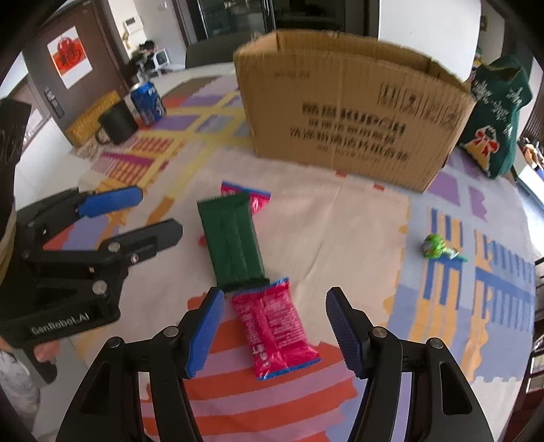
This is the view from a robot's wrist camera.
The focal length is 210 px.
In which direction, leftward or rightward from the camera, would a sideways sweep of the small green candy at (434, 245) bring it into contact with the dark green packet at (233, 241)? Leftward
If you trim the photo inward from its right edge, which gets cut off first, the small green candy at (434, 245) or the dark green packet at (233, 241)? The small green candy
